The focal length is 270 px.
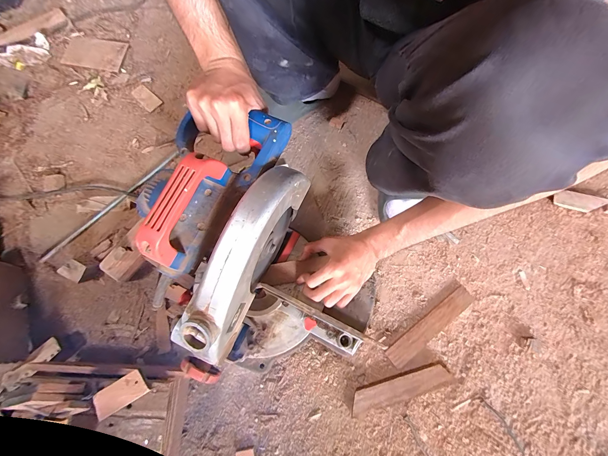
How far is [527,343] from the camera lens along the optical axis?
481mm

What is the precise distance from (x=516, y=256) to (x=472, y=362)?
0.224 metres

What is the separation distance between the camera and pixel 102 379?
38.5 centimetres

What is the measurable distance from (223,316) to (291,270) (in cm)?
18.9

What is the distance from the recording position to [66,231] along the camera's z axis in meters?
0.548

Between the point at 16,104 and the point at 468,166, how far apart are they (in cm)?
92.5

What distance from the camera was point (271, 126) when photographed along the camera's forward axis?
0.349 metres

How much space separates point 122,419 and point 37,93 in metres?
0.746

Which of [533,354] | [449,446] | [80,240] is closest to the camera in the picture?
[449,446]

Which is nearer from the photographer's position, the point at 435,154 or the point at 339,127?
the point at 435,154

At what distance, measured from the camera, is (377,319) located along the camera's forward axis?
0.495 metres

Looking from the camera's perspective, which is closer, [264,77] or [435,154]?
[435,154]

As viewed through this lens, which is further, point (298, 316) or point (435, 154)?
point (298, 316)

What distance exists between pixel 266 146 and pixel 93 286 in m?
0.436

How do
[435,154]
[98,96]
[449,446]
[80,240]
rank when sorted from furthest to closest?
[98,96], [80,240], [449,446], [435,154]

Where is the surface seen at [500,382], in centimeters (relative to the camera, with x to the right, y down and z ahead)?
(33.2, 26.0, 46.4)

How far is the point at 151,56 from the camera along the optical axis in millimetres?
677

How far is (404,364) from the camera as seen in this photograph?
18.20 inches

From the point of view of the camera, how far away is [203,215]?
325 mm

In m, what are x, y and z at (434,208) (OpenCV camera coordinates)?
(0.173, -0.025, 0.363)

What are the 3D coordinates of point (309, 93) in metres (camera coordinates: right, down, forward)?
(0.010, -0.244, 0.496)

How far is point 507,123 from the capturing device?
14.9 centimetres

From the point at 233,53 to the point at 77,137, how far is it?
0.487 m
